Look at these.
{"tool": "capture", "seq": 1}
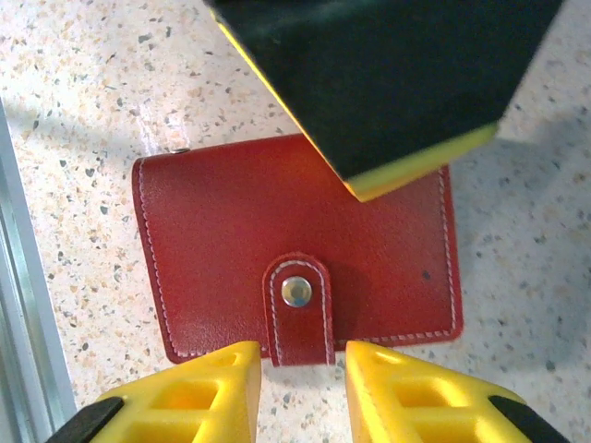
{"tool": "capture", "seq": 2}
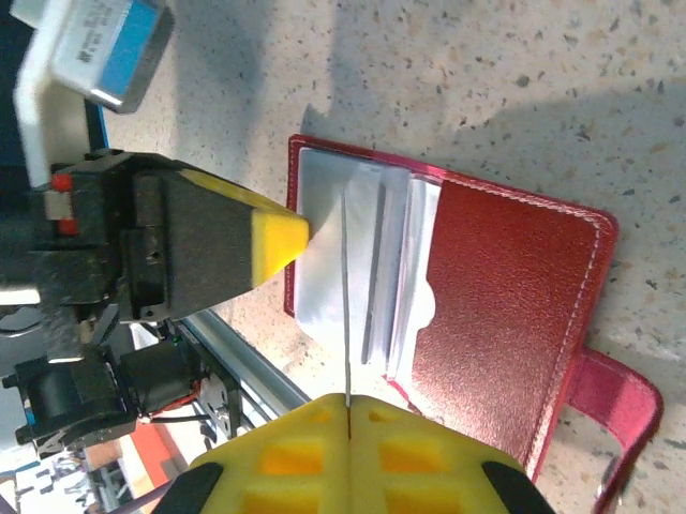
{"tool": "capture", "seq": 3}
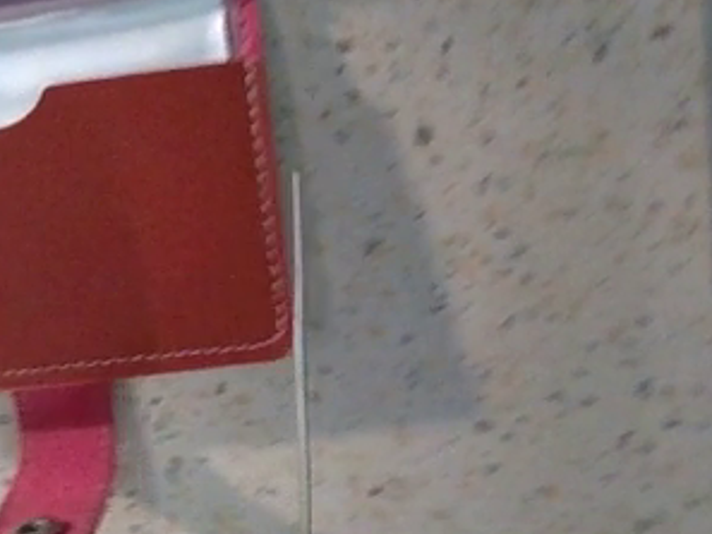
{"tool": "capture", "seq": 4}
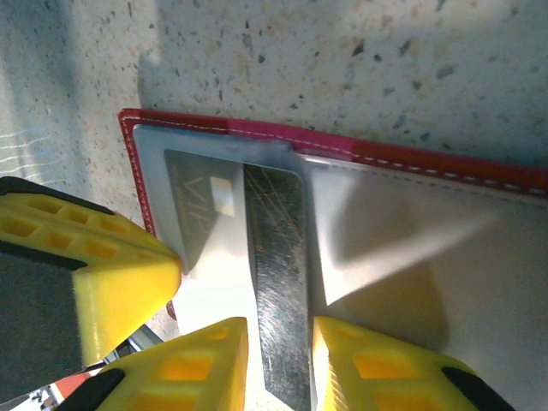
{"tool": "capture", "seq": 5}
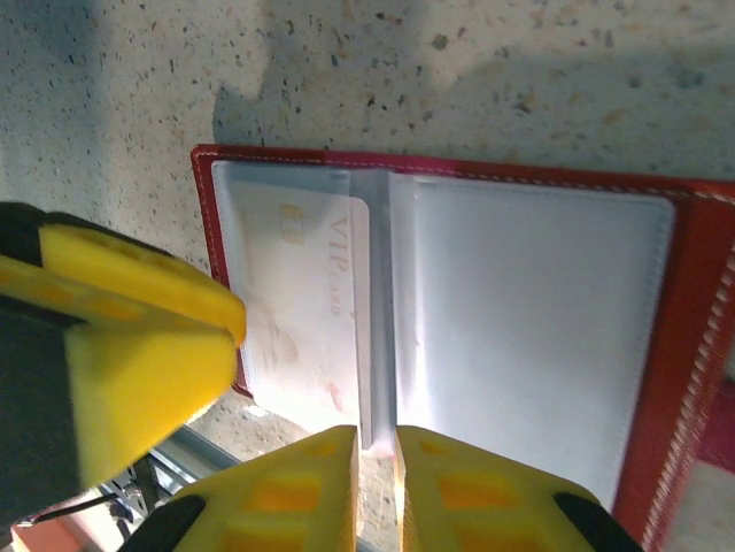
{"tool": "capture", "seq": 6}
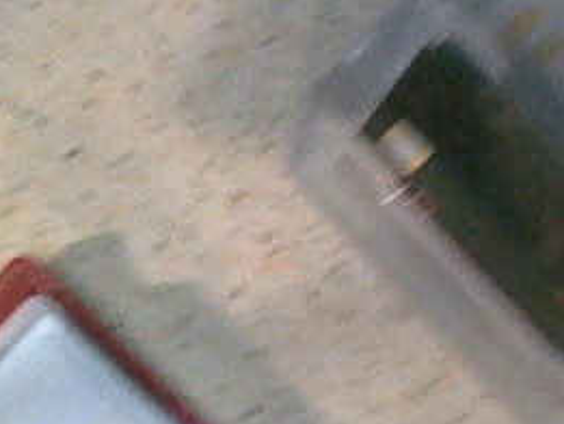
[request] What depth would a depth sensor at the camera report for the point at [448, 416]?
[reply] It's roughly 22.0 centimetres from the lens.
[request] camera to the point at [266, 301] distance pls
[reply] The point at [266, 301] sits about 23.0 centimetres away.
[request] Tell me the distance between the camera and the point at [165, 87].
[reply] Looks like 23.6 centimetres.
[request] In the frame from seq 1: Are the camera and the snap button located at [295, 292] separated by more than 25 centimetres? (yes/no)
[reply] No
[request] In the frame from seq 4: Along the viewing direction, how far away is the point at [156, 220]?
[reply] I'd say 12.9 centimetres.
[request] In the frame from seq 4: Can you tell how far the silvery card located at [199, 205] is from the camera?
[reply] 10.5 centimetres or so.
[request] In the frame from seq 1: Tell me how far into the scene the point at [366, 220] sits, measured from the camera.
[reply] The camera is 11.5 centimetres from the point at [366, 220].
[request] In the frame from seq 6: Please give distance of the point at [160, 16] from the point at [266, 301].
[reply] I'd say 8.2 centimetres.
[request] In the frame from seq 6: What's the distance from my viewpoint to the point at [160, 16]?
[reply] Roughly 23.7 centimetres from the viewpoint.
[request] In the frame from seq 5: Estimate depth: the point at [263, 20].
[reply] Somewhere near 12.7 centimetres.
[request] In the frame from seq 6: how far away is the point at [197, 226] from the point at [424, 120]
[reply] Roughly 7.5 centimetres.
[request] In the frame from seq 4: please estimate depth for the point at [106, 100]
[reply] That's 14.5 centimetres.
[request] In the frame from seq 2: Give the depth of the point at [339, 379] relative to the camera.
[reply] The depth is 23.9 centimetres.
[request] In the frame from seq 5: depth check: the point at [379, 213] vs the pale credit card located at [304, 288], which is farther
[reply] The pale credit card located at [304, 288] lies farther out.
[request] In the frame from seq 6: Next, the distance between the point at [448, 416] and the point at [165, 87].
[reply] It comes to 11.7 centimetres.
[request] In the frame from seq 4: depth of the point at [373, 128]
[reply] About 6.9 centimetres from the camera.
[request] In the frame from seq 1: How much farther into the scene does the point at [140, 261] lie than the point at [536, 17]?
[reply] Estimated 8.7 centimetres.
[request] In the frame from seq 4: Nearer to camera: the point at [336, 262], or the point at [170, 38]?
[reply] The point at [336, 262] is nearer the lens.
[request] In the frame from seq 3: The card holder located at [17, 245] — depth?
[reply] 18.1 centimetres.
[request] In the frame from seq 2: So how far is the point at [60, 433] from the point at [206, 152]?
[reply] Best guess: 25.1 centimetres.
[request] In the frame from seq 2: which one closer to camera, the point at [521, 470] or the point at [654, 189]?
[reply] The point at [521, 470] is closer to the camera.
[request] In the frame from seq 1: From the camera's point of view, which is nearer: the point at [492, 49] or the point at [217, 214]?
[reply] I'd say the point at [492, 49].
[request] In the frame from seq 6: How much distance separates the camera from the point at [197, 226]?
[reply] Somewhere near 23.4 centimetres.
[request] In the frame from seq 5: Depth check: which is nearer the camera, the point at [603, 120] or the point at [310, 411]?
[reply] The point at [603, 120] is closer.
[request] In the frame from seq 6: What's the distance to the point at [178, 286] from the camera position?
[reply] The point at [178, 286] sits about 23.5 centimetres away.
